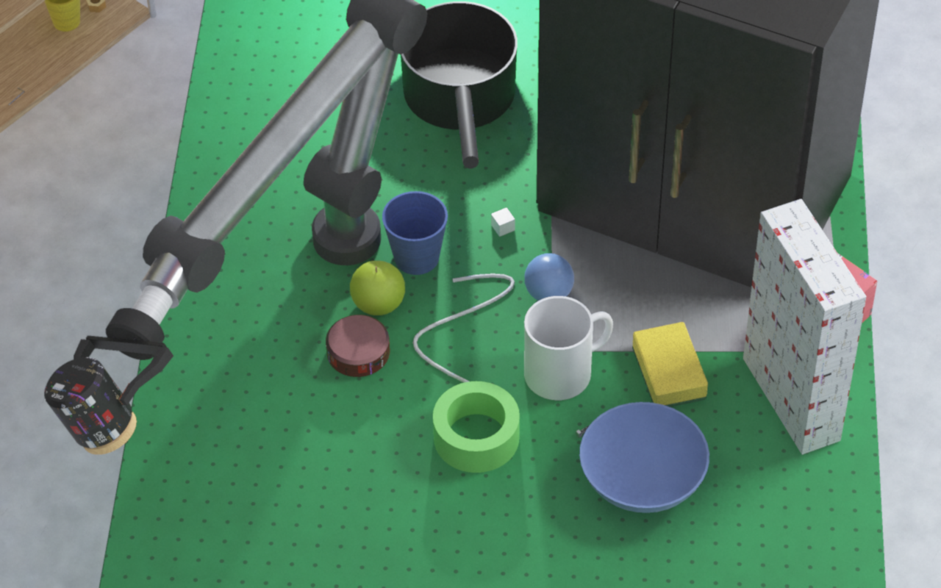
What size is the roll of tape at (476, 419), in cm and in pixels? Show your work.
True size ≈ 12.1 cm
Endpoints: (476, 381), (476, 472)
Apparent size = 472 - 381 = 91 px
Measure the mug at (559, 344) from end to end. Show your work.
True size ≈ 13.5 cm
Endpoints: (538, 395), (578, 302)
Apparent size = √((578 - 538)² + (395 - 302)²) = 101 px
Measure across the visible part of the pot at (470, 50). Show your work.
True size ≈ 19.5 cm
Endpoints: (431, 124), (493, 9)
Apparent size = √((493 - 431)² + (124 - 9)²) = 131 px
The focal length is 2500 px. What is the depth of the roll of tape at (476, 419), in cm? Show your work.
Depth = focal length · true size / apparent size = 2500 · 12.1 / 91 = 332.4 cm
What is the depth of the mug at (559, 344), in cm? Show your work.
Depth = focal length · true size / apparent size = 2500 · 13.5 / 101 = 334.2 cm
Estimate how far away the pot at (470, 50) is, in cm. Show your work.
Depth = focal length · true size / apparent size = 2500 · 19.5 / 131 = 372.1 cm
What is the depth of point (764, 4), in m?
3.094
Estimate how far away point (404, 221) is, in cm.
345.3
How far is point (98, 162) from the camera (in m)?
4.456
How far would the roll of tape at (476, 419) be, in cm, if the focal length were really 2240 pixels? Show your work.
Depth = focal length · true size / apparent size = 2240 · 12.1 / 91 = 297.8 cm
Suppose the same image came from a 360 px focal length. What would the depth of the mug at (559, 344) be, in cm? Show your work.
Depth = focal length · true size / apparent size = 360 · 13.5 / 101 = 48.1 cm
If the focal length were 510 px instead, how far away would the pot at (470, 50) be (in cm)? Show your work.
Depth = focal length · true size / apparent size = 510 · 19.5 / 131 = 75.9 cm
